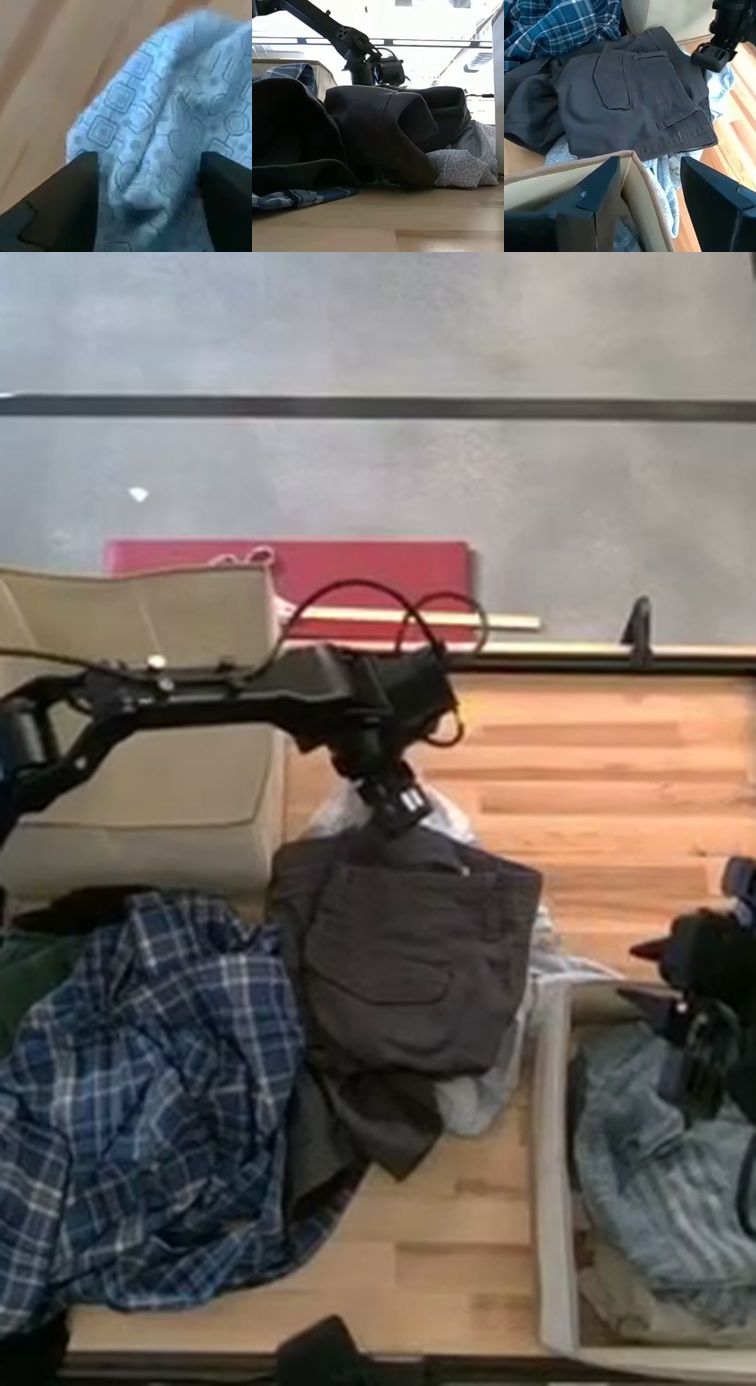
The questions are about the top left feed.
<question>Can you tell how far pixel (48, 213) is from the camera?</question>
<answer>Approx. 69 millimeters.</answer>
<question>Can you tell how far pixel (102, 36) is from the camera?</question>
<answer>Approx. 128 millimeters.</answer>
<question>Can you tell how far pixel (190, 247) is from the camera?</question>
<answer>Approx. 108 millimeters.</answer>
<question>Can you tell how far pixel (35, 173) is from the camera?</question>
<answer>Approx. 137 millimeters.</answer>
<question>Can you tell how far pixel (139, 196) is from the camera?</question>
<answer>Approx. 100 millimeters.</answer>
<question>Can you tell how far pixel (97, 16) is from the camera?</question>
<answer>Approx. 127 millimeters.</answer>
